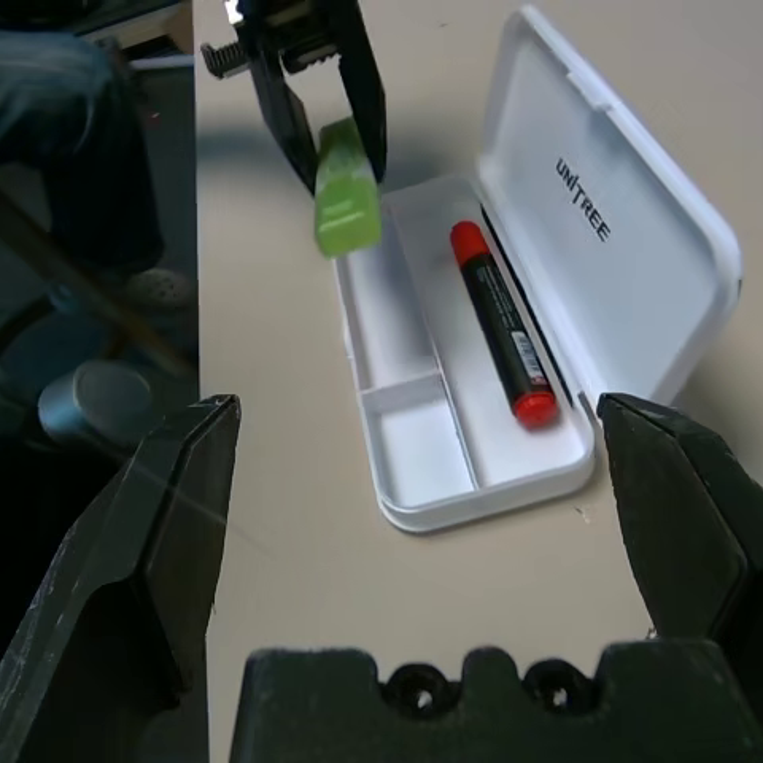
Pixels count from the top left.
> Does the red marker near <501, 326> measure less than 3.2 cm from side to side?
yes
